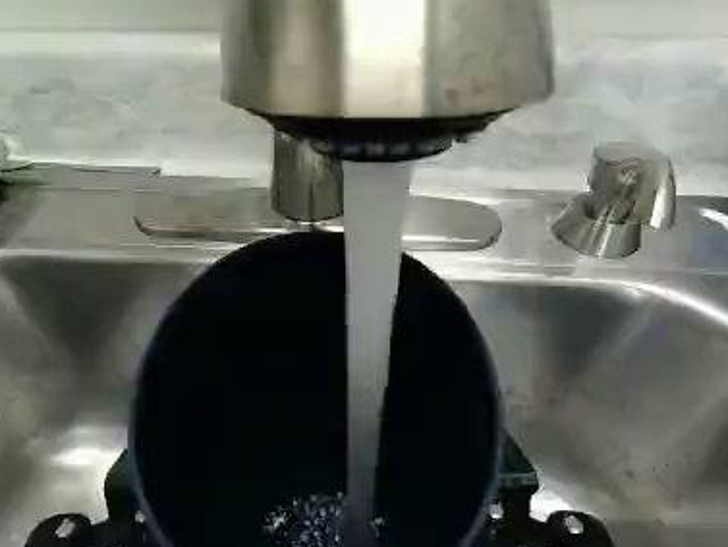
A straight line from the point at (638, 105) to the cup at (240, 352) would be 0.352 m long.
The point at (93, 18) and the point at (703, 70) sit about 0.442 m from each other.
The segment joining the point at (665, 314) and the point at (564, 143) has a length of 0.148 m.
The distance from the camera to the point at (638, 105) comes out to 0.361 m.
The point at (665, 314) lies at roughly 0.298 m from the camera.
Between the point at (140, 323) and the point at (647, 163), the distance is 0.342 m.
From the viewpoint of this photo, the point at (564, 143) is 0.376 m away.
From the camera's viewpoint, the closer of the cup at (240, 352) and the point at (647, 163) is the cup at (240, 352).
